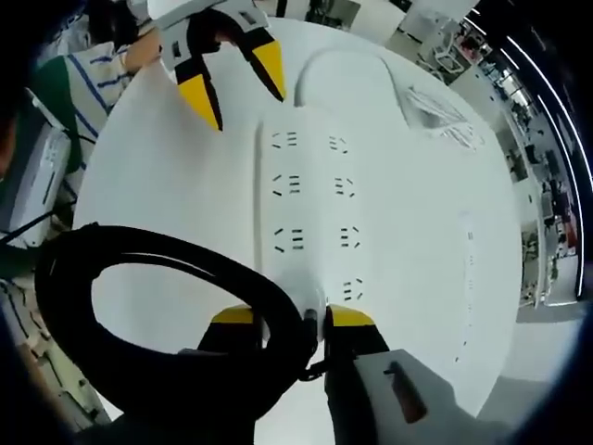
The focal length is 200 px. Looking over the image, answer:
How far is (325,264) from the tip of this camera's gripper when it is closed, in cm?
3.4

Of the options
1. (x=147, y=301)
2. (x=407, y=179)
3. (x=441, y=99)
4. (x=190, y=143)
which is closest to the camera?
(x=147, y=301)

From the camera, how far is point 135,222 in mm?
153

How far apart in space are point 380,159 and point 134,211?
0.29 m

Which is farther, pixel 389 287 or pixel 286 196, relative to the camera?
pixel 389 287

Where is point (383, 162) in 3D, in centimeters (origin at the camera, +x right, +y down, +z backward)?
(11.2, -7.6, -22.5)

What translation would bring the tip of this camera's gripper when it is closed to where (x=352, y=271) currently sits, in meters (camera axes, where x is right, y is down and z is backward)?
(0.037, -0.014, -0.029)

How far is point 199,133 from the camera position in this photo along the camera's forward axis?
184mm

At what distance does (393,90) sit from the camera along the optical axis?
27.1cm

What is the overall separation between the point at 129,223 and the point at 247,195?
5.30 inches

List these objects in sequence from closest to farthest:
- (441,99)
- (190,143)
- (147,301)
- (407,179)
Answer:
(147,301), (190,143), (407,179), (441,99)

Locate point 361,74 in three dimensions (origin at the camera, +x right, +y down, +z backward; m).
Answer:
(0.118, -0.262, -0.260)

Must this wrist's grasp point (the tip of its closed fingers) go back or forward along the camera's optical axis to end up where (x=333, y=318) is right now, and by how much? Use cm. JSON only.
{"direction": "back", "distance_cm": 3.3}

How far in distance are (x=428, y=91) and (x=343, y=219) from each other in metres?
0.45

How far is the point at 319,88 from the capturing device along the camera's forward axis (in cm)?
23.0

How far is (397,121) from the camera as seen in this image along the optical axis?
250 millimetres

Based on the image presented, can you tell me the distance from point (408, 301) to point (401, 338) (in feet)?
0.16

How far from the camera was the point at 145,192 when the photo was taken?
0.16 metres

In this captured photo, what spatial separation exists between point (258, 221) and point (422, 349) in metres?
0.28

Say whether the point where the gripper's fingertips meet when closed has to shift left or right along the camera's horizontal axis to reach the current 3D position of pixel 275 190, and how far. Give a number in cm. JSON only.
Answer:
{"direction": "left", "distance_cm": 2.7}

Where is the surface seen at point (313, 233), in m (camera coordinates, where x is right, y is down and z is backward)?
(0.015, 0.008, -0.153)

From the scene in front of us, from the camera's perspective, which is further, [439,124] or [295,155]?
[439,124]

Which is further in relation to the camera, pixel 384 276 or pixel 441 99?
pixel 441 99

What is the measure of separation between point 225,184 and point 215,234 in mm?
49

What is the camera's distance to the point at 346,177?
0.17 metres

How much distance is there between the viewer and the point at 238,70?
21.1 cm

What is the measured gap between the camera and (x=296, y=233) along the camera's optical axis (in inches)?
5.97
